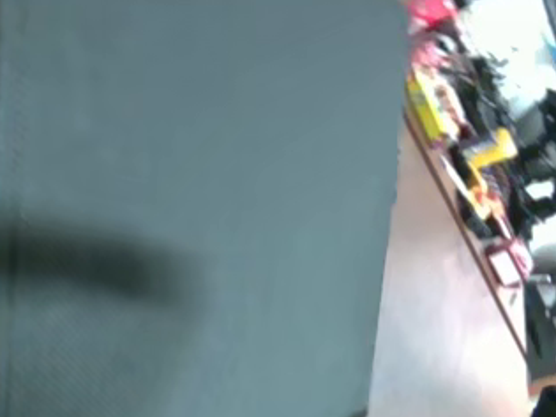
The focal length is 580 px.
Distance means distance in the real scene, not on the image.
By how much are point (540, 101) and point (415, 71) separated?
1.10 metres

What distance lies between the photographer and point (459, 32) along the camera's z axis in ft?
3.60

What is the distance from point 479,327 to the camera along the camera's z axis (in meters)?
0.83

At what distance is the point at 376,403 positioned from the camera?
0.47 m

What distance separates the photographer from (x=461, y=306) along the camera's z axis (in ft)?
2.60

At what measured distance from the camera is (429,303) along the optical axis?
686mm

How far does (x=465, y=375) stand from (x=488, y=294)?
0.947 ft

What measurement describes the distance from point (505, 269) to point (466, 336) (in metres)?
0.32

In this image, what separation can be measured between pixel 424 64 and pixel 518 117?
0.84 metres

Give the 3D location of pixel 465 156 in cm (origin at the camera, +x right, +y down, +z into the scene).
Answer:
(36.2, -10.1, 112.3)

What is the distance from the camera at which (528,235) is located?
1421 millimetres

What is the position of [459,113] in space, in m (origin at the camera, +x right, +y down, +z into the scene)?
(0.369, -0.192, 1.179)

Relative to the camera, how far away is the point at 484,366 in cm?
77.9

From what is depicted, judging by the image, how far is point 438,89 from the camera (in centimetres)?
108.7

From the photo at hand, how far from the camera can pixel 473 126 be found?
1305 mm

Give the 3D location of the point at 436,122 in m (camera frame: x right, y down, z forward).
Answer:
(0.270, -0.146, 0.988)
